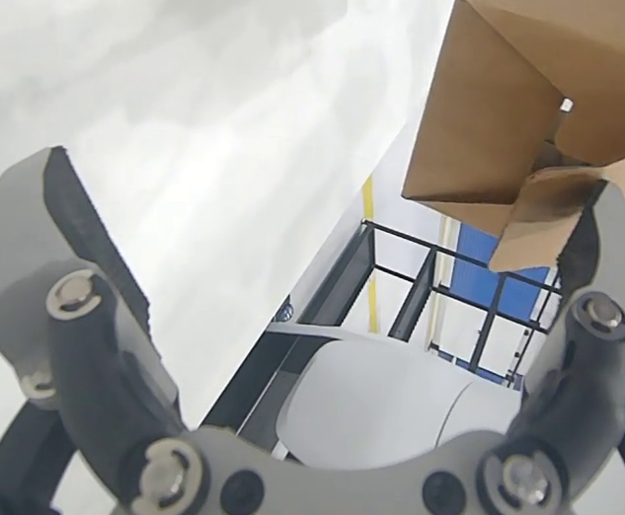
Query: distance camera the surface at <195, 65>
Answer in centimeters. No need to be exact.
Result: 22cm.
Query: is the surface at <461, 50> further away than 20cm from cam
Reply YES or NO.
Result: NO.
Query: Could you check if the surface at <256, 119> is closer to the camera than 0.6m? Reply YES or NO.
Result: YES.
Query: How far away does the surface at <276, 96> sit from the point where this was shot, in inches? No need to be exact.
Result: 12in.
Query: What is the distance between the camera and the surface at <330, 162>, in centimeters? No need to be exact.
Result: 43cm.
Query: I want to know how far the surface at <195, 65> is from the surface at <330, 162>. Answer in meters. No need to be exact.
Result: 0.22m.
